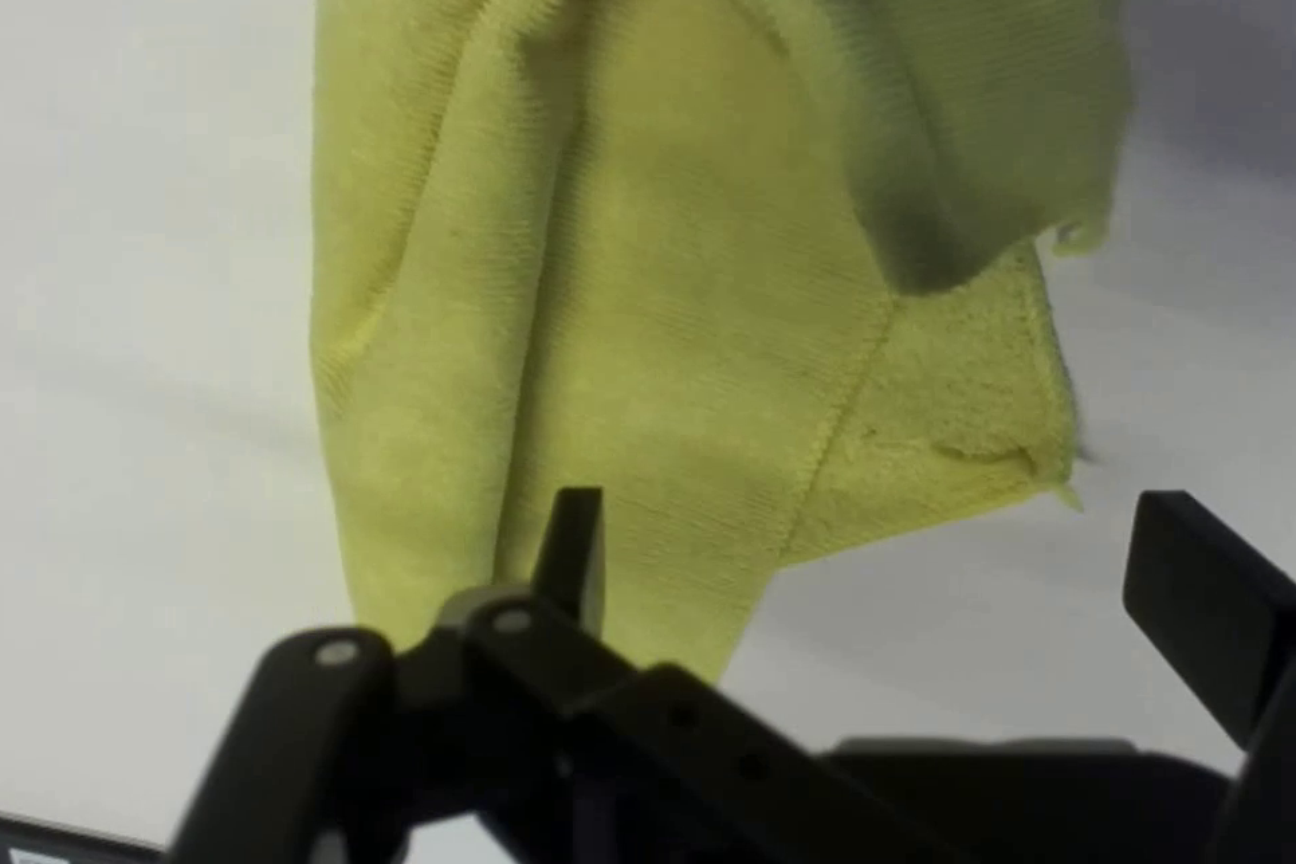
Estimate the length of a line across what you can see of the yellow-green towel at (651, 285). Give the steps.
Real size ≈ 15.9 cm
Edges: (315, 285), (1041, 285)
Size in the image = 1041 - 315 = 726 px
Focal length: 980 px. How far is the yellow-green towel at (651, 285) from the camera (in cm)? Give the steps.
Depth = focal length · real size / size in the image = 980 · 15.9 / 726 = 21.5 cm
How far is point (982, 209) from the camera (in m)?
0.191
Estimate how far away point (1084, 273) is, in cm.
20.8
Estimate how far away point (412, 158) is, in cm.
20.7
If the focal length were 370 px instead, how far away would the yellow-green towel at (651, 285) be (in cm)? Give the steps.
Depth = focal length · real size / size in the image = 370 · 15.9 / 726 = 8.1 cm
